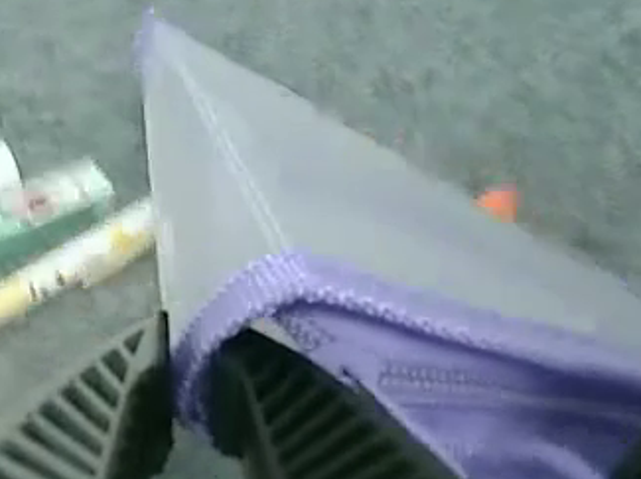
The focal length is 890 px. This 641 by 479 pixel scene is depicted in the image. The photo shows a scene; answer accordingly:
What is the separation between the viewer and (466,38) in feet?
1.489

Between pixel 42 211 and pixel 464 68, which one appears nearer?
pixel 42 211

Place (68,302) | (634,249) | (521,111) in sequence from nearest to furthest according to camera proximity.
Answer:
1. (68,302)
2. (634,249)
3. (521,111)

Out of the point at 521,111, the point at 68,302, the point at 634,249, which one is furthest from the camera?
the point at 521,111

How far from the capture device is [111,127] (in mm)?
357

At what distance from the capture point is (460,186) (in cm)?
36.9

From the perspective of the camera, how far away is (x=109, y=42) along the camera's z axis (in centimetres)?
40.0

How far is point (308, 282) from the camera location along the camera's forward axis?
121mm

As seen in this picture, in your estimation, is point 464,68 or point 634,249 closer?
point 634,249

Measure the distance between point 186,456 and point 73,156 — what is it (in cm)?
13.8

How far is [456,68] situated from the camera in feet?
1.416

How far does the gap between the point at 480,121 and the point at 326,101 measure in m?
0.070

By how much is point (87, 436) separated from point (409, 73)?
34.9 cm

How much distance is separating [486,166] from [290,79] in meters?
0.095

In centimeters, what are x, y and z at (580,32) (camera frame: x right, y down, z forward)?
(13.6, -10.9, 47.5)

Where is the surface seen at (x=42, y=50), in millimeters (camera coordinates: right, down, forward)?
(-124, -85, 386)

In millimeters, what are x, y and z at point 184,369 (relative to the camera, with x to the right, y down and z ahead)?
(-18, 18, 120)

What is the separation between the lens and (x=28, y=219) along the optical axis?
294 millimetres

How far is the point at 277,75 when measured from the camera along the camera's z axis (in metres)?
0.402

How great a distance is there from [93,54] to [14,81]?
4.1 centimetres

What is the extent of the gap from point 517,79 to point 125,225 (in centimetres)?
21.6

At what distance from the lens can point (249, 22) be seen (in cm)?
43.2
